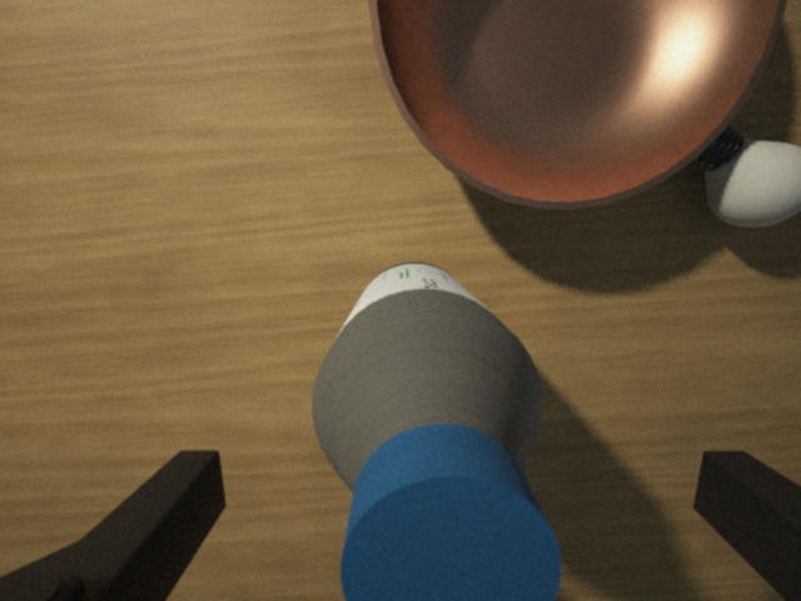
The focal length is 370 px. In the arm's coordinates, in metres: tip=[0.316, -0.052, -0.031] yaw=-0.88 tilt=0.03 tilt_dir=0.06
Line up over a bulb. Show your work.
Bulb: at (751, 179)
Going straight down, the gripper lands at: (440, 402)
Offset right in the image ~ 0.136 m
Offset up in the image ~ 0.069 m
Image right, in the arm's axes = (cos(yaw), sin(yaw)) = (cos(-0.88), sin(-0.88)) = (0.637, -0.771)
Image up, in the arm's axes = (-sin(yaw), cos(yaw)) = (0.771, 0.637)
Move = offset right * image right + offset up * image up = 0.136 * (0.637, -0.771) + 0.069 * (0.771, 0.637) = (0.140, -0.061) m
Goal = tip + move = (0.316, -0.052) + (0.140, -0.061) = (0.456, -0.113) m
Length of the move = sqrt(0.140**2 + (-0.061)**2) = 0.153 m
Lined up to begin with (within 0.02 m)? 0.153 >= 0.02, so no
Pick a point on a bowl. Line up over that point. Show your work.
Bowl: at (571, 88)
Going straight down, the gripper lands at: (440, 402)
Offset right in the image ~ 0.069 m
Offset up in the image ~ 0.114 m
Image right, in the arm's axes = (cos(yaw), sin(yaw)) = (cos(-0.88), sin(-0.88)) = (0.637, -0.771)
Image up, in the arm's axes = (-sin(yaw), cos(yaw)) = (0.771, 0.637)
Move = offset right * image right + offset up * image up = 0.069 * (0.637, -0.771) + 0.114 * (0.771, 0.637) = (0.132, 0.019) m
Goal = tip + move = (0.316, -0.052) + (0.132, 0.019) = (0.448, -0.033) m
Length of the move = sqrt(0.132**2 + 0.019**2) = 0.133 m
Lined up to begin with (within 0.02 m)? 0.133 >= 0.02, so no
